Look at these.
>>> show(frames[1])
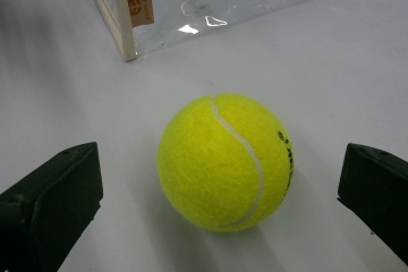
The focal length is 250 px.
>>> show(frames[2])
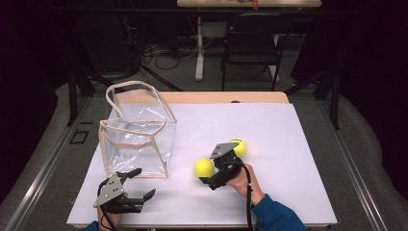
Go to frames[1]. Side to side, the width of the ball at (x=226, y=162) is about 5.9 centimetres.
